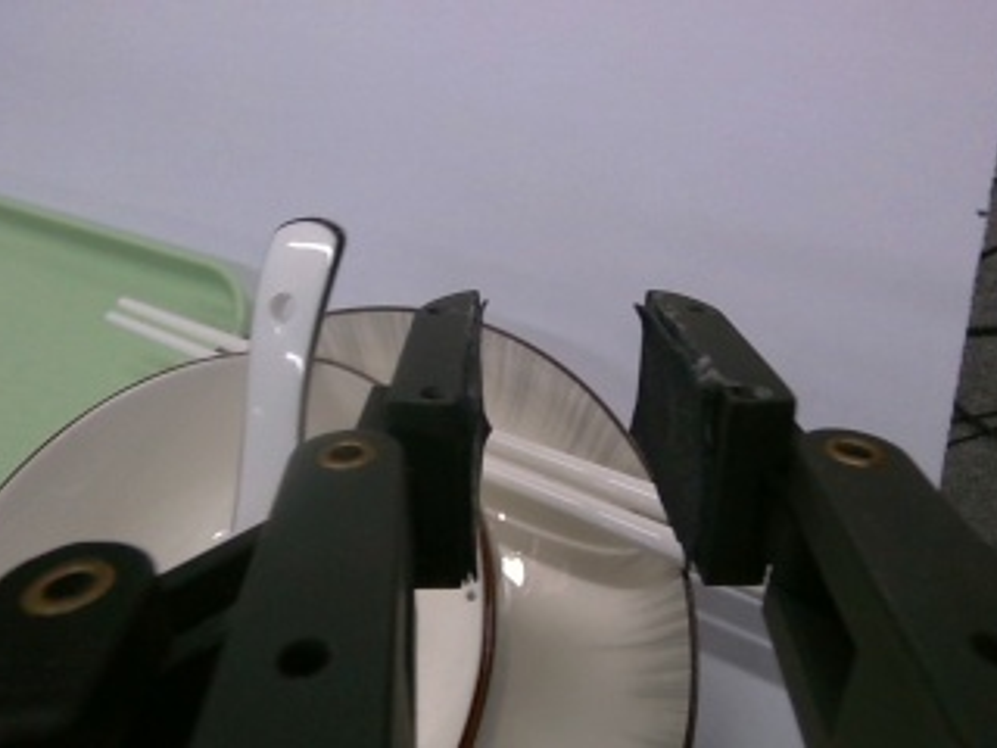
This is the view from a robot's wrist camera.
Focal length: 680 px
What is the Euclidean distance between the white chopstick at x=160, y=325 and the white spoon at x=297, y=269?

0.141 metres.

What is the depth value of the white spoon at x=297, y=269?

0.140 metres.

